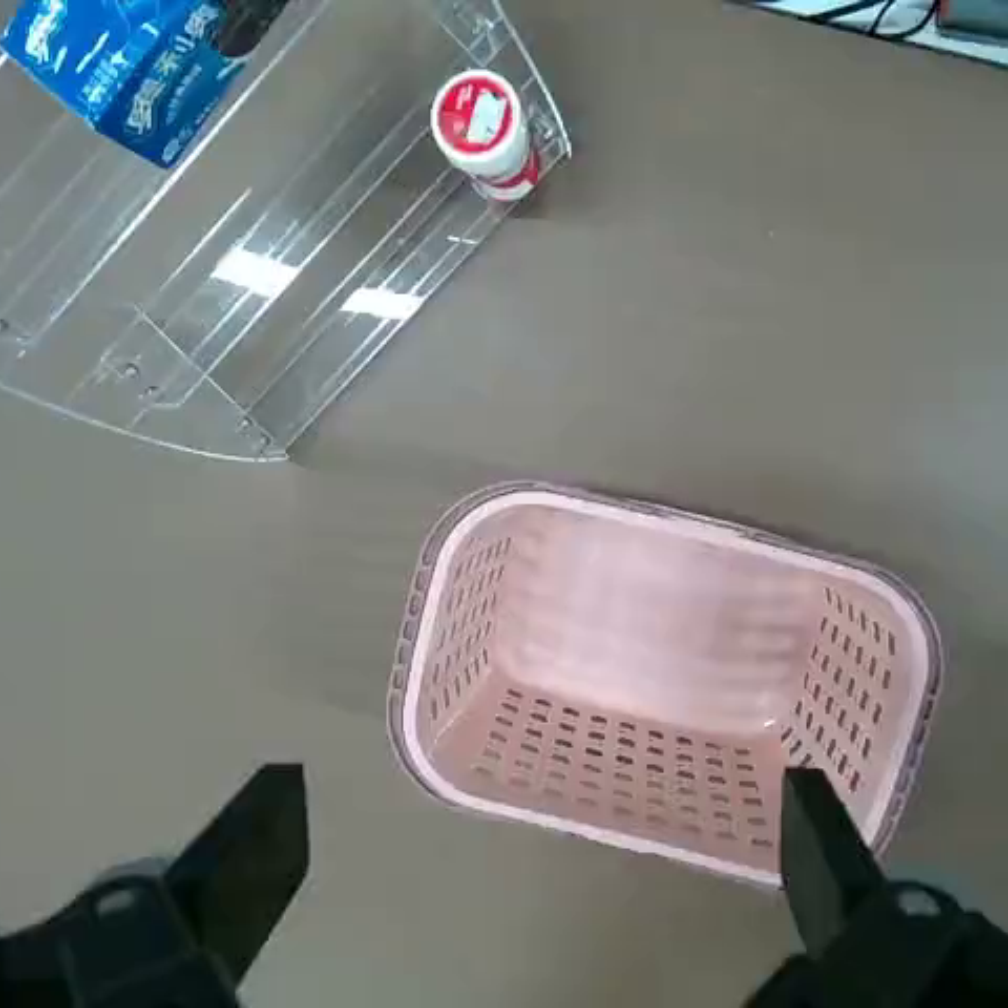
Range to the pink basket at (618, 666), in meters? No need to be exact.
0.63 meters
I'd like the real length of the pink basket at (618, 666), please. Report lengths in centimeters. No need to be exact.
30 centimeters
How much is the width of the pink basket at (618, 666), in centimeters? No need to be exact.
20 centimeters
